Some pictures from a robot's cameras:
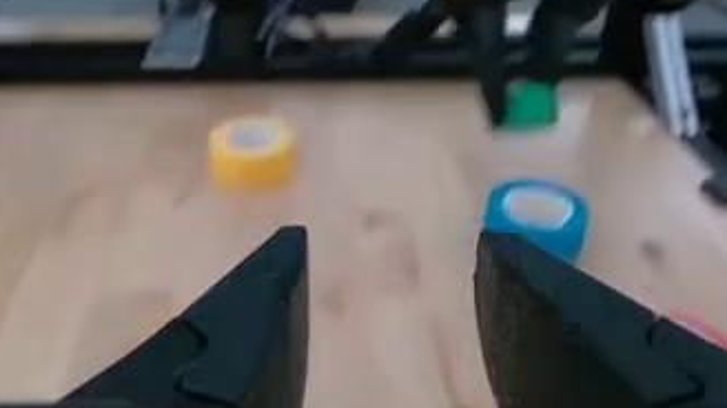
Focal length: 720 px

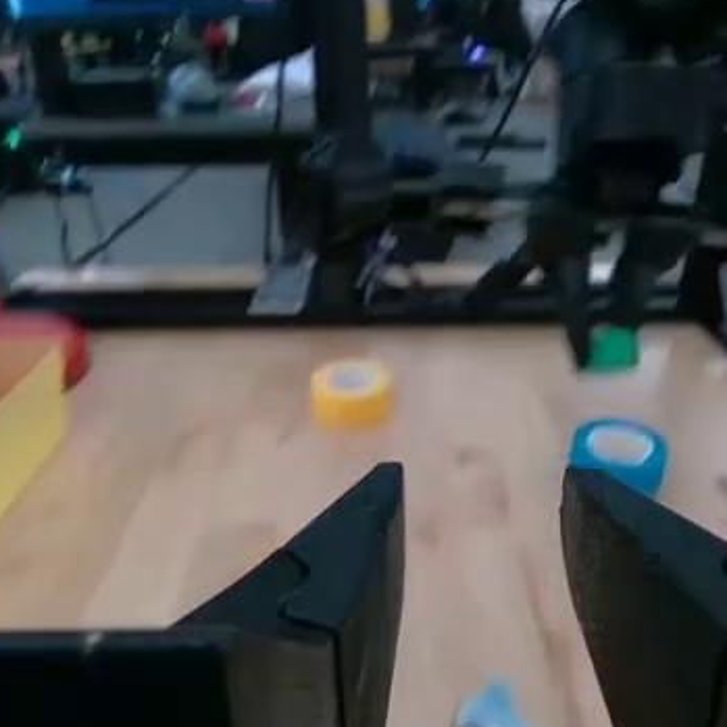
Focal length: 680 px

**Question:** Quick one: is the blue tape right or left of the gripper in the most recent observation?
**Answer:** right

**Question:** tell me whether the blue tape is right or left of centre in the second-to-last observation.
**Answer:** right

